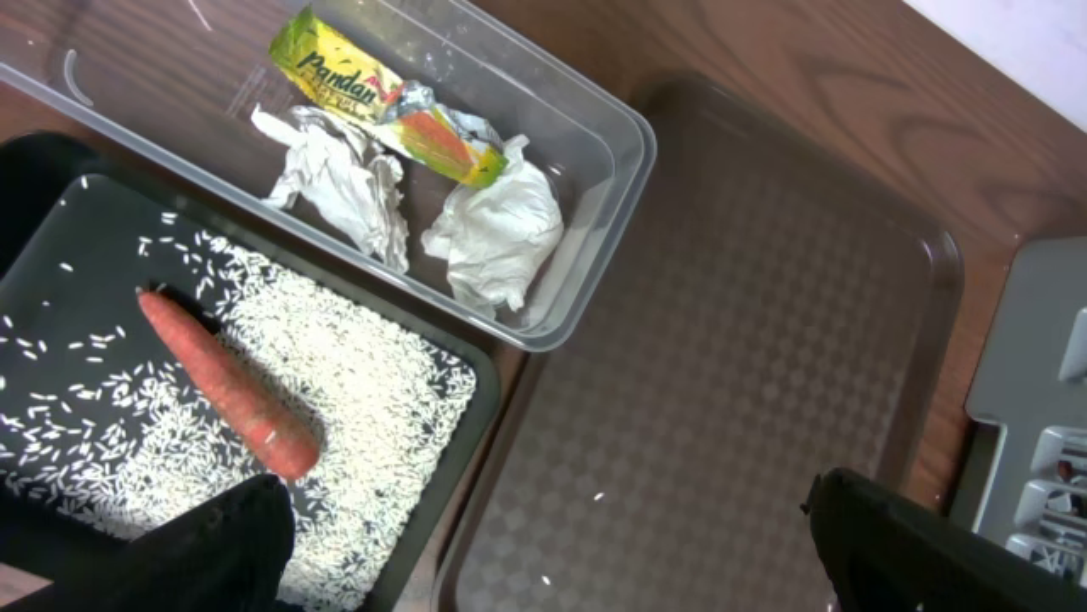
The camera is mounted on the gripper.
**Question:** Suppose the carrot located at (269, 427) gets flicked horizontally so it leaves the picture as soon as possible. Does it go left or right?
A: right
B: left
**Answer:** B

**Question:** Would someone who claims the carrot lies right of the image centre be mistaken?
A: yes
B: no
**Answer:** A

**Question:** Would a small pan to the right move the black tray located at (46, 164) closer to the edge of the picture?
A: yes
B: no
**Answer:** A

